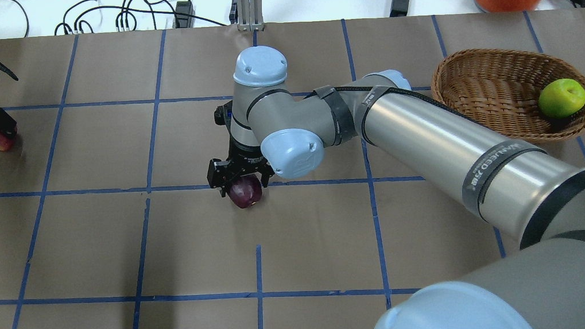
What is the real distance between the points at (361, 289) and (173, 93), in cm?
63.3
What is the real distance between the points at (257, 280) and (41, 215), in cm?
49.5
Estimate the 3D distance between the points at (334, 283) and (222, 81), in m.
0.56
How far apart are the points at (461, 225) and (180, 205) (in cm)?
59.0
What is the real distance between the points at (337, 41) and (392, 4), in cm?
28.0
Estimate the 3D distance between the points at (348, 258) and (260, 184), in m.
0.23
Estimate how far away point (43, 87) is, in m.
1.04
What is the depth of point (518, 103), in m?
0.91
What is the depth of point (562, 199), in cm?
28.7
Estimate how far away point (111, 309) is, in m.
0.79
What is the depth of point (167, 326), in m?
0.77
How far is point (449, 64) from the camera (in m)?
0.92
